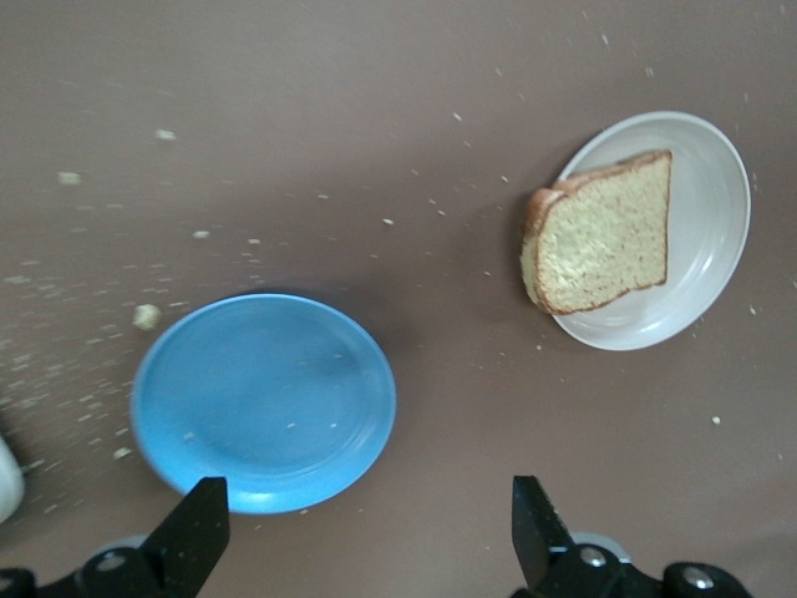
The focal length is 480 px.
Which border of the image, right or left, is nearer to the blue plate at (x=267, y=391)? left
Where would the blue plate at (x=267, y=391) land, bottom or top, once the image is given a quarter-turn counterclockwise? bottom
